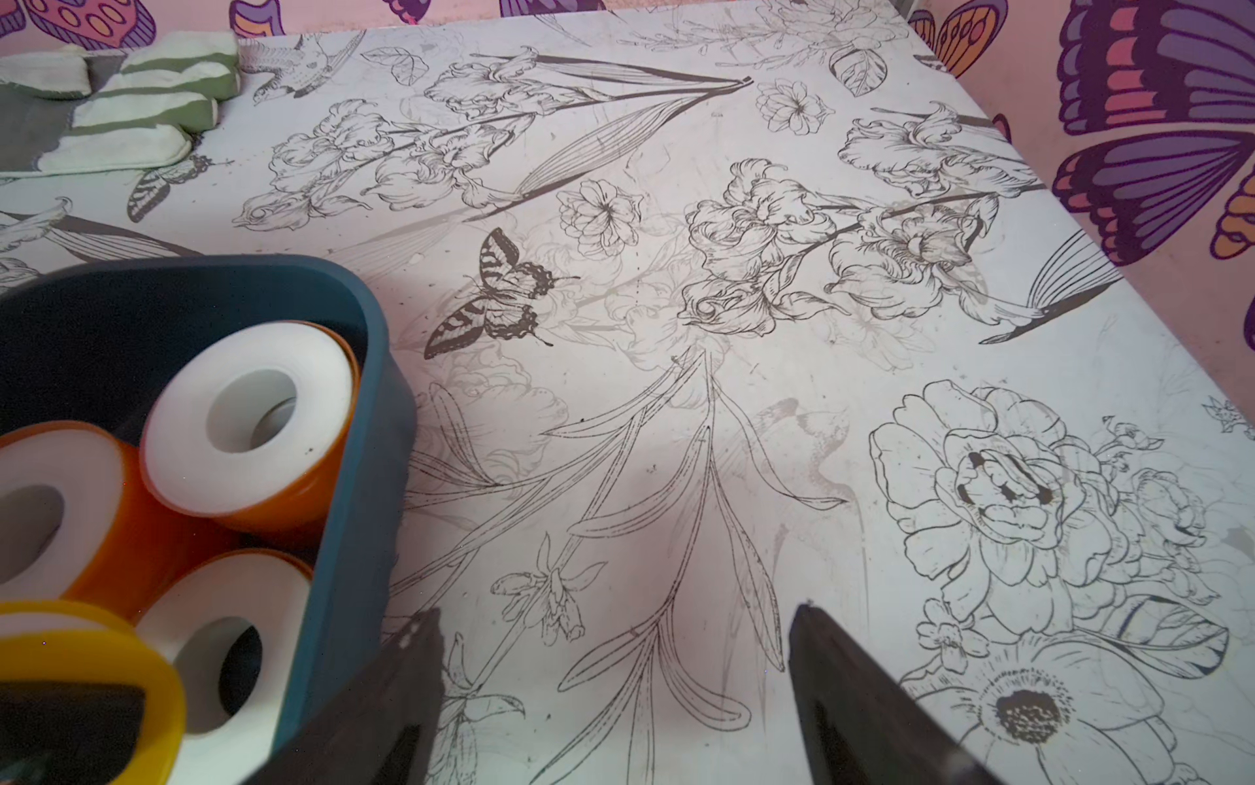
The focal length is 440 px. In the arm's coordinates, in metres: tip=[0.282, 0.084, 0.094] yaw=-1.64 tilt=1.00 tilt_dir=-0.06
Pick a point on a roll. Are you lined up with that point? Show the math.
Roll: pixel (246, 429)
Where the gripper would land if it went straight down: (621, 651)
Error right in the image ≈ -0.142 m
Error up in the image ≈ 0.066 m
Image right, in the arm's axes = (cos(yaw), sin(yaw)) = (cos(-1.64), sin(-1.64)) = (-0.069, -0.998)
Image up, in the arm's axes = (-sin(yaw), cos(yaw)) = (0.998, -0.069)
Move = error right × image right + error up × image up = -0.142 × (-0.069, -0.998) + 0.066 × (0.998, -0.069) = (0.076, 0.137) m
Goal = tip + move = (0.282, 0.084) + (0.076, 0.137) = (0.358, 0.221) m
Length of the move = √(0.076² + 0.137²) = 0.157 m
Lined up (within 0.02 m)? 0.157 ≥ 0.02, so no
